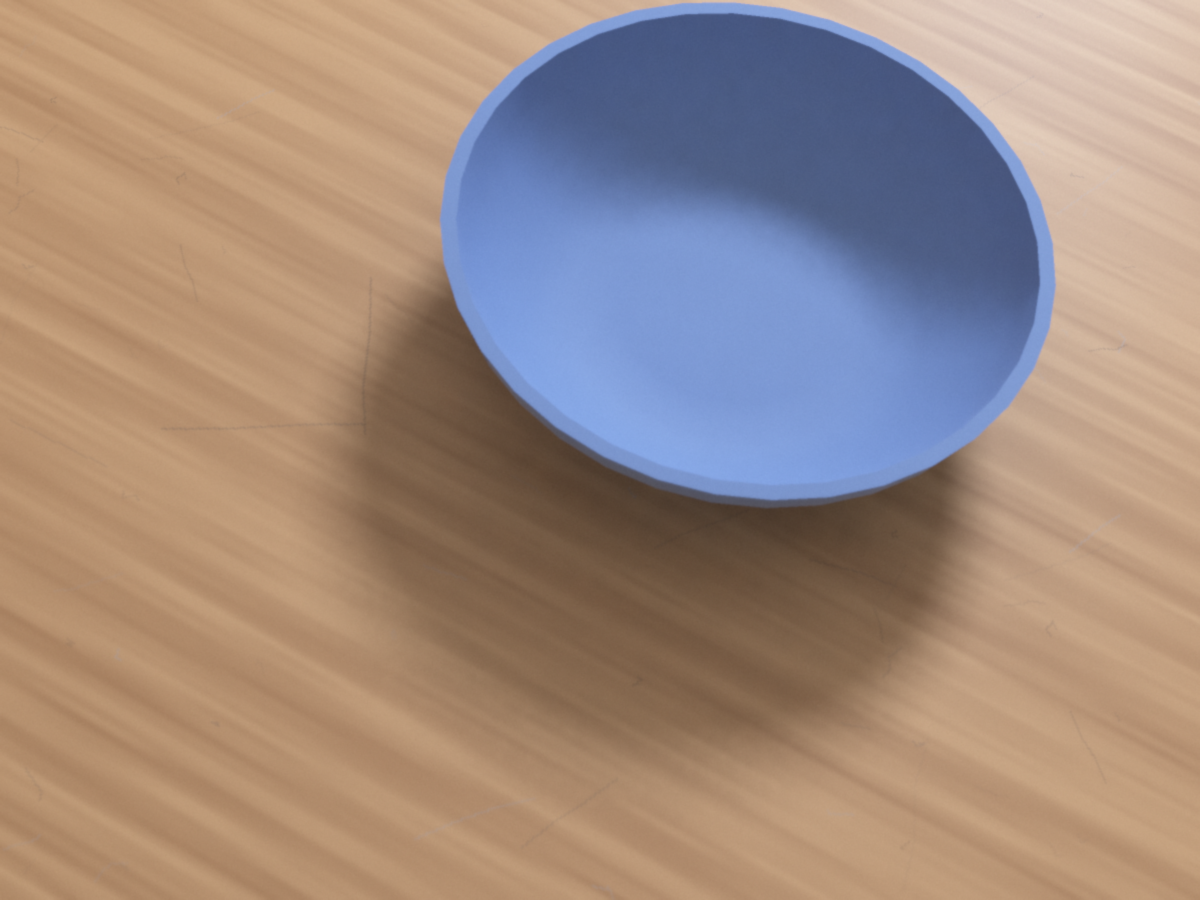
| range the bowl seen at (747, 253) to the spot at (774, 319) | 0.7 in |
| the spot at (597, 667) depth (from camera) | 14.1 in |
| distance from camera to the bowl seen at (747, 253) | 16.0 in |
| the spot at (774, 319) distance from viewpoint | 15.7 in |
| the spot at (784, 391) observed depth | 15.3 in |
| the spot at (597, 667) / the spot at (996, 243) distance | 4.6 in |
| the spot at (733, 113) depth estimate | 16.4 in |
